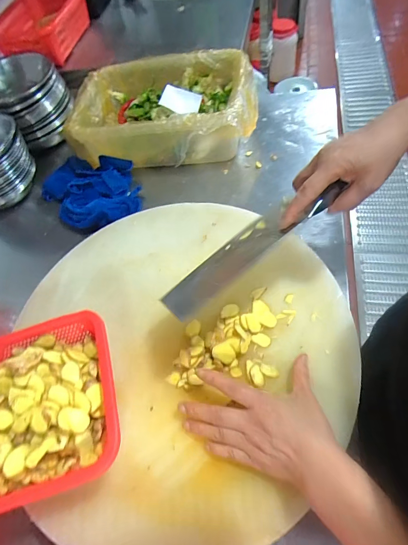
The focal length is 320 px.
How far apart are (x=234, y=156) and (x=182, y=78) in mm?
211

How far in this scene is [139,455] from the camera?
0.358 metres

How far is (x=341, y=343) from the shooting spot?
1.255ft

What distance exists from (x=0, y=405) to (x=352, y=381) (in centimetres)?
38.2

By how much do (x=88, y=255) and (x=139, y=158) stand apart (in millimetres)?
255

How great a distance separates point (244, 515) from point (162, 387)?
15.6cm

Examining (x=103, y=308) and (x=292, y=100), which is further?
(x=292, y=100)

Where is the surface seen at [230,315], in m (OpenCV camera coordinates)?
(0.034, 0.056, 0.418)

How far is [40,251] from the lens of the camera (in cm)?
80.3

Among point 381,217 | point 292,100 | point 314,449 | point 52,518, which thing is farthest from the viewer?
point 292,100

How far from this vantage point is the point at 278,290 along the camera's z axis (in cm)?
43.5

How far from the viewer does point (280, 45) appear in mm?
2050

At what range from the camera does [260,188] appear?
60.4cm

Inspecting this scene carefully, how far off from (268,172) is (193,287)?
0.364 m

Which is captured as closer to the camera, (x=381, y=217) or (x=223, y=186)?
(x=381, y=217)

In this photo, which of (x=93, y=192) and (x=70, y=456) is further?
(x=93, y=192)

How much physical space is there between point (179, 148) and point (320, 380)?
472 millimetres

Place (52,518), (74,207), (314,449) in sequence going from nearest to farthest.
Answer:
(314,449)
(52,518)
(74,207)

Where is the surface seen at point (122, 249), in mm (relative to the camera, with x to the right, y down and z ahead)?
(-131, -38, 516)

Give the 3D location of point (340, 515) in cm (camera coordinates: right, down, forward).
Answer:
(11.5, 20.4, 27.0)

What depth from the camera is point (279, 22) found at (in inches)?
75.16

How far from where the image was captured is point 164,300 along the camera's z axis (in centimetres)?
38.5

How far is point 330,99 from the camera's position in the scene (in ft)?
2.662
